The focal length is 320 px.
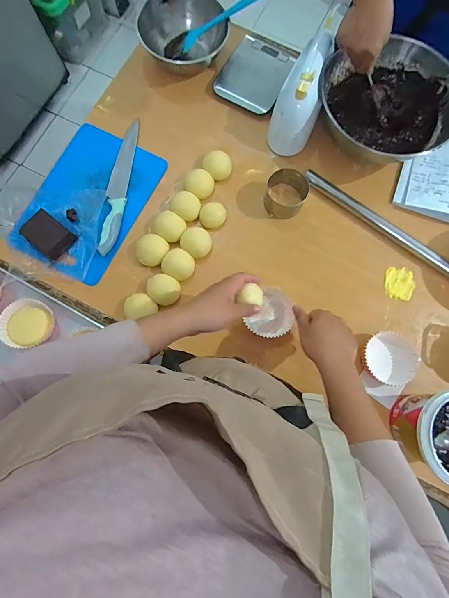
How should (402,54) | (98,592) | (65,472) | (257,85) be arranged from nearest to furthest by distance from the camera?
(98,592)
(65,472)
(402,54)
(257,85)

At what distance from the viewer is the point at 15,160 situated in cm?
144.8

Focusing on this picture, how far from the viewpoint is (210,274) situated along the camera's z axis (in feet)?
2.042

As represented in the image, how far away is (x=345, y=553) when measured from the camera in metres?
0.159

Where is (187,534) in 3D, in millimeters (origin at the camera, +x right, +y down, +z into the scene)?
(-19, 120, 164)

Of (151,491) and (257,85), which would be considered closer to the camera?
(151,491)

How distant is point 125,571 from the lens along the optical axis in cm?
14.6

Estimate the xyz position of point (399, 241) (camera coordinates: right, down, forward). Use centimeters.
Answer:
(35.1, -11.5, 64.6)

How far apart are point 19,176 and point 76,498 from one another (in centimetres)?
170.7

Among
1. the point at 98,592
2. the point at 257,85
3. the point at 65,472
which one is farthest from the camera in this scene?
the point at 257,85

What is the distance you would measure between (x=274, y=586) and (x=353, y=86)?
0.810 meters

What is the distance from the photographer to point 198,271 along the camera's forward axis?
61.8 centimetres

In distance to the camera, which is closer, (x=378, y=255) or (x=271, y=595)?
(x=271, y=595)

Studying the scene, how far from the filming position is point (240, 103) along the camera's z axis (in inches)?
27.44

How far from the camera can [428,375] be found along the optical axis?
0.592 metres

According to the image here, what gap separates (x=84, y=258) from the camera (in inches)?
23.79

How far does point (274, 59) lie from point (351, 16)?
0.681 feet

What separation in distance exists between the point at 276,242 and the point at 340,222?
136 millimetres

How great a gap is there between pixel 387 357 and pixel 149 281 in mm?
454

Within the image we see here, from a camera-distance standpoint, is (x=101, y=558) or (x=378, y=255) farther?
(x=378, y=255)

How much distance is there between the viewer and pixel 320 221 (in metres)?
0.645

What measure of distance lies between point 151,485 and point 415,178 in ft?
2.406

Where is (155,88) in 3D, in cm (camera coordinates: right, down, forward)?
(-15.0, -45.7, 69.8)
